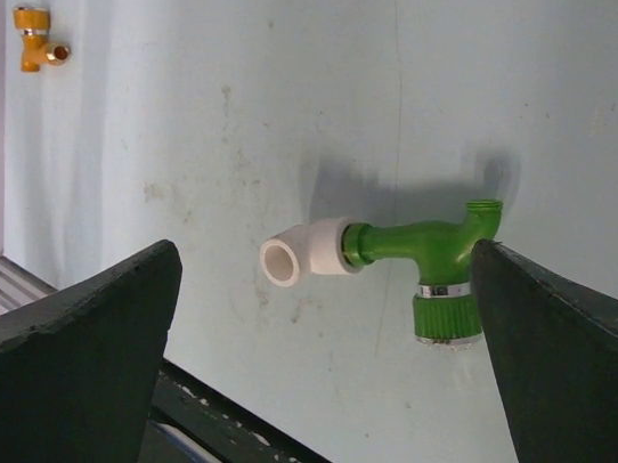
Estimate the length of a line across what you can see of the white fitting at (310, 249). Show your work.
Physical span ≈ 3.2 cm
Opposite edges: (305, 225), (315, 273)
Span in pixels = √((315 − 305)² + (273 − 225)²) = 49 px
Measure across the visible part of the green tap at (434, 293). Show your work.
Physical span ≈ 6.7 cm
Opposite edges: (421, 222), (444, 343)
Span in pixels = √((444 − 421)² + (343 − 222)²) = 123 px
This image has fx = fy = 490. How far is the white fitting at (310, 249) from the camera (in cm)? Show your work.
Distance from the camera = focal length × physical span ÷ span in pixels = 490 × 3.2 ÷ 49 = 32.0 cm
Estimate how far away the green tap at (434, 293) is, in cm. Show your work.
Distance from the camera = focal length × physical span ÷ span in pixels = 490 × 6.7 ÷ 123 = 26.7 cm
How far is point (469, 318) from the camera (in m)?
0.264
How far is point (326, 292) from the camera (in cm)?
35.8
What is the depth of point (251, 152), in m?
0.400
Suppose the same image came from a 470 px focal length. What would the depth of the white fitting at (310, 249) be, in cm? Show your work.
Distance from the camera = focal length × physical span ÷ span in pixels = 470 × 3.2 ÷ 49 = 30.7 cm
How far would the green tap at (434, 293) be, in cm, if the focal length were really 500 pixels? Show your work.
Distance from the camera = focal length × physical span ÷ span in pixels = 500 × 6.7 ÷ 123 = 27.2 cm
